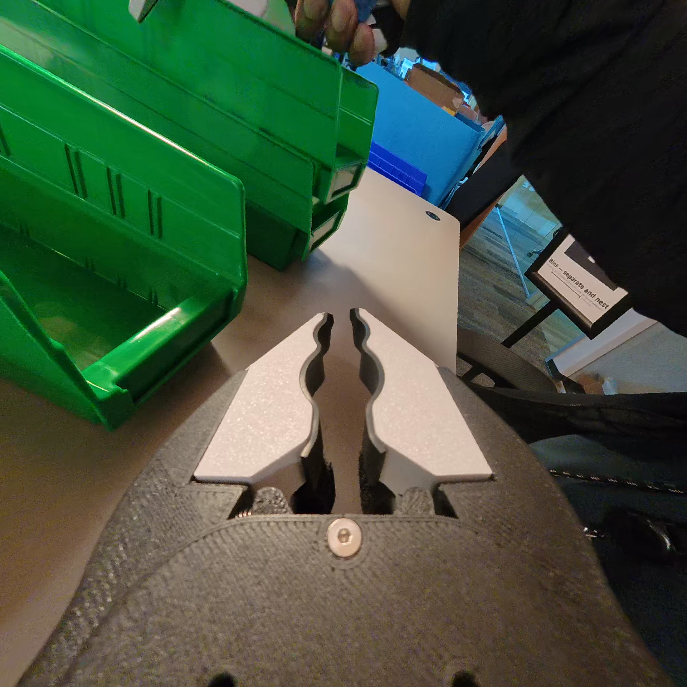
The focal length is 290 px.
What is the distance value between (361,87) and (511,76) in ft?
0.390

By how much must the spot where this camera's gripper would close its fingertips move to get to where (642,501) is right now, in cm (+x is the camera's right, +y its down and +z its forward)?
(19.5, 11.9, 3.6)

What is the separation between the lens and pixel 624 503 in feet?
0.634

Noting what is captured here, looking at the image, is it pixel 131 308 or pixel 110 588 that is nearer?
pixel 110 588

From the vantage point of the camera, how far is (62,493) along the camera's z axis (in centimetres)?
12.1

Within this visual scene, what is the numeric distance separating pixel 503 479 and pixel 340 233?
360mm

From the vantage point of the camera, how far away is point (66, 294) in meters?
0.178

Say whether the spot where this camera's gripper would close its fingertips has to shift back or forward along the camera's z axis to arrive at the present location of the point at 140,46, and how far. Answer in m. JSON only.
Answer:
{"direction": "forward", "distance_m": 0.041}

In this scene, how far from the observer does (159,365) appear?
133 millimetres

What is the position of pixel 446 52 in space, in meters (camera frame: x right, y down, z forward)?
(0.074, -0.210, 0.208)

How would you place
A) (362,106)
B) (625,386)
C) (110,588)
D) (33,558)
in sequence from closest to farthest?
(110,588), (33,558), (362,106), (625,386)

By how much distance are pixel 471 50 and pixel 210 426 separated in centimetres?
27.4

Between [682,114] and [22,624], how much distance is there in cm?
38.8

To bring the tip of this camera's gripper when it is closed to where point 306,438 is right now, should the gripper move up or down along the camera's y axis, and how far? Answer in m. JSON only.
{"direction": "down", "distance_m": 0.040}

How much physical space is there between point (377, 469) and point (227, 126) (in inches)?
9.69

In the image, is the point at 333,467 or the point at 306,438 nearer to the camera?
the point at 306,438

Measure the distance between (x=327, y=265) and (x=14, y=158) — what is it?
22.8 cm

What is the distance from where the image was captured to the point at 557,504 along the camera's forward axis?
0.059m

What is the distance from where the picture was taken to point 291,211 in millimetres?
228

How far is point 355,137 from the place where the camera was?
0.873 feet

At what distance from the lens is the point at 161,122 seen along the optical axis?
0.713ft

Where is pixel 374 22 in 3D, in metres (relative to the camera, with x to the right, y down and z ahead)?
(0.023, -0.238, 0.213)

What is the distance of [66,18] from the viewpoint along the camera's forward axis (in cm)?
19.4

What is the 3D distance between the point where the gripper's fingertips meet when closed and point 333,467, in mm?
93

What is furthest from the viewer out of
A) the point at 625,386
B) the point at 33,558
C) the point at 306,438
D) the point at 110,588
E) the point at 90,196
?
the point at 625,386

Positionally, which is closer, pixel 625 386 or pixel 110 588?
pixel 110 588

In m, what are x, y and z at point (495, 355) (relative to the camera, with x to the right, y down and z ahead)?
(0.251, 0.020, 0.476)
